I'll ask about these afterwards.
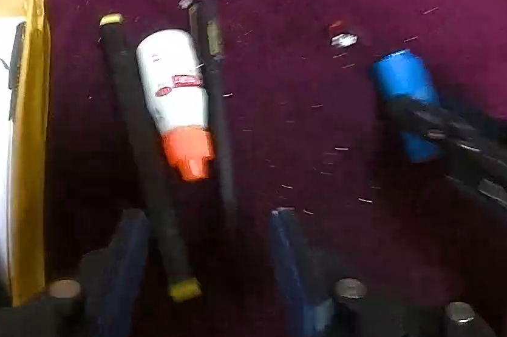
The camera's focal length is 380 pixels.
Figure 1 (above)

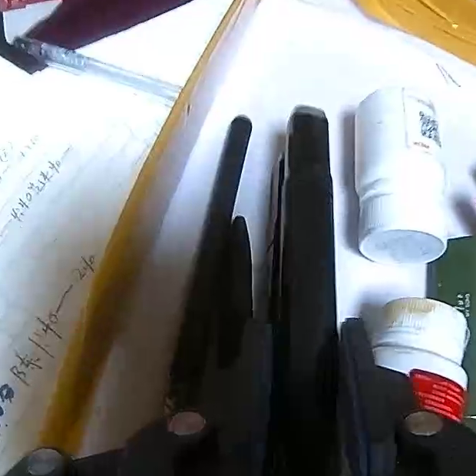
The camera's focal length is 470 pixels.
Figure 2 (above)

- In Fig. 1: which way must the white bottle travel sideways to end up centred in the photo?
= right
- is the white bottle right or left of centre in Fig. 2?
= right
